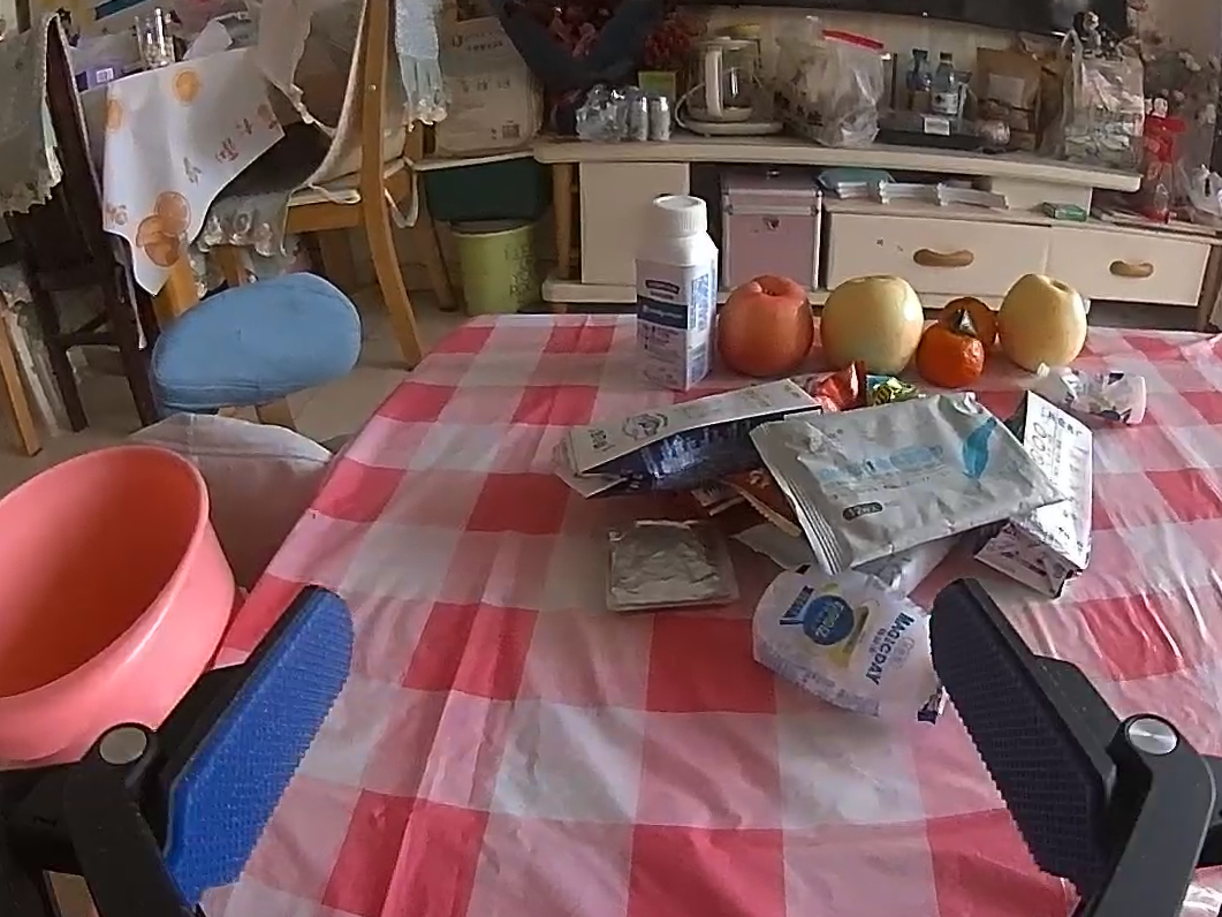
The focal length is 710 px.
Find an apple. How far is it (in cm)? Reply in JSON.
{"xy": [766, 323], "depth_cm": 50.5}
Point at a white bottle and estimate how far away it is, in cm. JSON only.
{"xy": [676, 260], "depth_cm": 47.1}
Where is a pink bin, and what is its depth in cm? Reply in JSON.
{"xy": [81, 608], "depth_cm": 33.5}
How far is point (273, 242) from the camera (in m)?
1.342
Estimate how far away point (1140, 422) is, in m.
0.451
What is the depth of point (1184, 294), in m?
1.477
